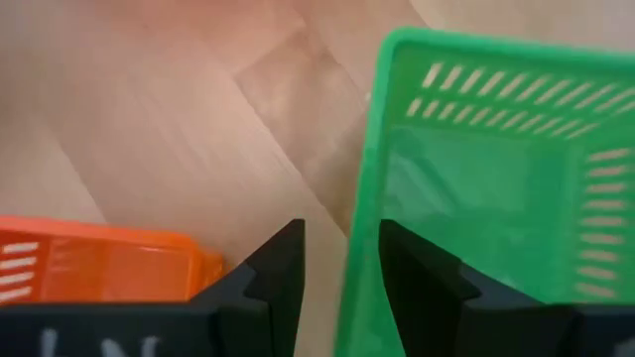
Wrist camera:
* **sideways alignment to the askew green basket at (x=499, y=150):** Right: 7.7cm
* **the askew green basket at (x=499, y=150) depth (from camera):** 15.4cm
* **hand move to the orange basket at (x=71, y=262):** Left: 13.2cm; down: 3.8cm; forward: 3.6cm
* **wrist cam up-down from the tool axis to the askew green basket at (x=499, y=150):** Up: 1.5cm
